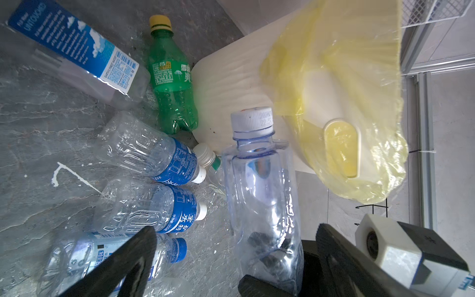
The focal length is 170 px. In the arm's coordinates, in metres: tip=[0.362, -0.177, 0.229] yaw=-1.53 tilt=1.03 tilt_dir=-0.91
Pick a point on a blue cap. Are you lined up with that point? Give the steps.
Blue cap: at (180, 248)
Where the gripper would land if lowered vertically: (119, 194)
Gap right in the picture ≈ 0.095 m
Gap up in the picture ≈ -0.101 m
Picture right, in the arm's axes = (cos(yaw), sin(yaw)) = (cos(-1.53), sin(-1.53)) = (0.041, -0.999)
Picture up, in the arm's axes = (-sin(yaw), cos(yaw)) = (0.999, 0.041)
Move = gap right * picture right + gap up * picture up = 0.095 * (0.041, -0.999) + (-0.101) * (0.999, 0.041) = (-0.097, -0.099) m
Goal = tip + move = (0.362, -0.177) + (-0.097, -0.099) = (0.265, -0.276) m
Length of the move = sqrt((-0.097)^2 + (-0.099)^2) = 0.139 m
Lined up (within 0.02 m)? 0.139 >= 0.02, so no
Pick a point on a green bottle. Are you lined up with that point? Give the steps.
Green bottle: at (169, 67)
Where the gripper would land if lowered vertically: (119, 194)
Gap right in the picture ≈ 0.052 m
Gap up in the picture ≈ 0.157 m
Picture right, in the arm's axes = (cos(yaw), sin(yaw)) = (cos(-1.53), sin(-1.53)) = (0.041, -0.999)
Picture up, in the arm's axes = (-sin(yaw), cos(yaw)) = (0.999, 0.041)
Move = gap right * picture right + gap up * picture up = 0.052 * (0.041, -0.999) + 0.157 * (0.999, 0.041) = (0.159, -0.046) m
Goal = tip + move = (0.362, -0.177) + (0.159, -0.046) = (0.521, -0.223) m
Length of the move = sqrt(0.159^2 + (-0.046)^2) = 0.166 m
Lined up (within 0.02 m)? 0.166 >= 0.02, so no
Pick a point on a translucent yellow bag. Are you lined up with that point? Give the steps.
Translucent yellow bag: at (330, 65)
Where the gripper would land if lowered vertically: (119, 194)
Gap right in the picture ≈ 0.098 m
Gap up in the picture ≈ 0.121 m
Picture right, in the arm's axes = (cos(yaw), sin(yaw)) = (cos(-1.53), sin(-1.53)) = (0.041, -0.999)
Picture up, in the arm's axes = (-sin(yaw), cos(yaw)) = (0.999, 0.041)
Move = gap right * picture right + gap up * picture up = 0.098 * (0.041, -0.999) + 0.121 * (0.999, 0.041) = (0.125, -0.093) m
Goal = tip + move = (0.362, -0.177) + (0.125, -0.093) = (0.487, -0.270) m
Length of the move = sqrt(0.125^2 + (-0.093)^2) = 0.156 m
Lined up (within 0.02 m)? 0.156 >= 0.02, so no
